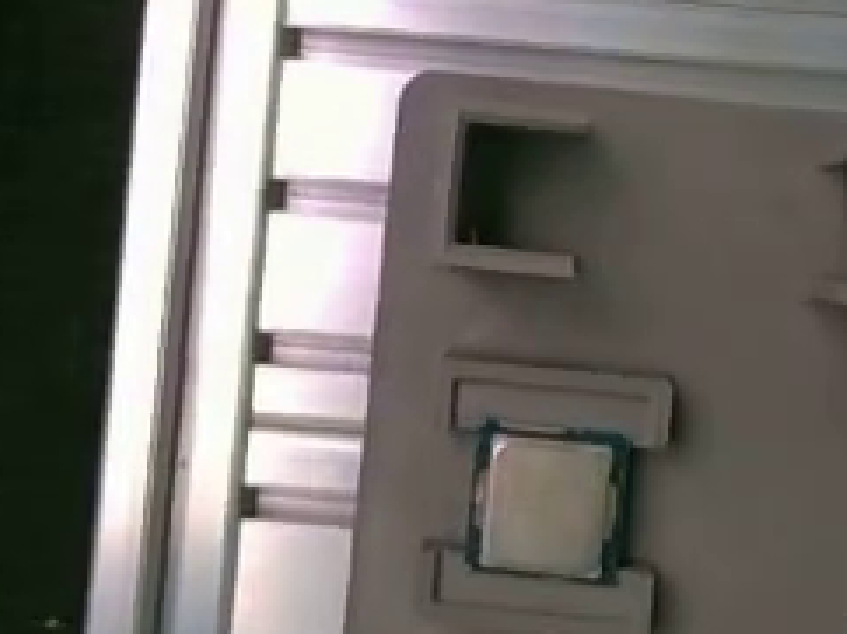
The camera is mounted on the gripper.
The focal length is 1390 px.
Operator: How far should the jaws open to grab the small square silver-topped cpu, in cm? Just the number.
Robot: 3.6
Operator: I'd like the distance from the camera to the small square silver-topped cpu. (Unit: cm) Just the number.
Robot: 33.8
